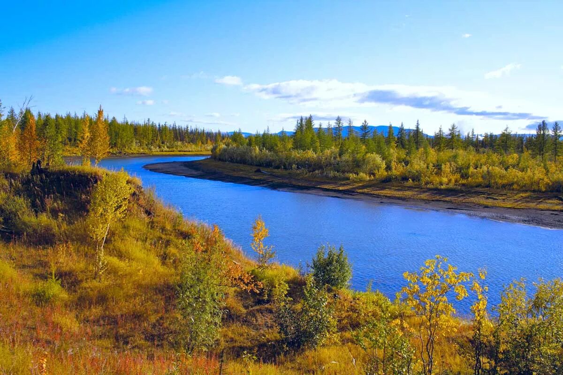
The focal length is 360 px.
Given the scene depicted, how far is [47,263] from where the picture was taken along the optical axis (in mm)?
12961

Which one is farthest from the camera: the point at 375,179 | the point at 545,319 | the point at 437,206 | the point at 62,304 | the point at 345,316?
the point at 375,179

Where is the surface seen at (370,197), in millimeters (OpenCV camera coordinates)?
(11971, 1288, 47562)

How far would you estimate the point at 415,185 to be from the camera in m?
50.5

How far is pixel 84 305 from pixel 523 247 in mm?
27997

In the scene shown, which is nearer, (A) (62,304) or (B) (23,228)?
(A) (62,304)

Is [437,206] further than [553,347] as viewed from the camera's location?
Yes

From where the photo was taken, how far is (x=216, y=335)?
9.38 meters

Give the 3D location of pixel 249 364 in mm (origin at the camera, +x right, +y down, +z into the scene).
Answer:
(-712, 3993, 7984)

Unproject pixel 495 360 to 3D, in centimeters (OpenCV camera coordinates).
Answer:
(462, 375, 768)

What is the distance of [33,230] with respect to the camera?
15.1 meters

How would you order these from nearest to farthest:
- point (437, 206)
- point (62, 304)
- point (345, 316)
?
point (62, 304) < point (345, 316) < point (437, 206)

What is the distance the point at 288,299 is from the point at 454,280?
18.7 feet

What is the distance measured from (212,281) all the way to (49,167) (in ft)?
50.4

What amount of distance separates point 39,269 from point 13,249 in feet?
7.47

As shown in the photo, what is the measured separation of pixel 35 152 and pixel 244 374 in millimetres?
29433

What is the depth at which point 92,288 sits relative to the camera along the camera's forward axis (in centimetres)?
1184

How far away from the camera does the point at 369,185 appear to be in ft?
174

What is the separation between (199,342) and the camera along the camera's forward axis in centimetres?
895

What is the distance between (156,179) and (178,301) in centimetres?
5458

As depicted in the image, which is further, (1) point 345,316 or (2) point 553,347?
(1) point 345,316

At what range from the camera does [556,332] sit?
23.6ft

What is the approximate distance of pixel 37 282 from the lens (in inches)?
449
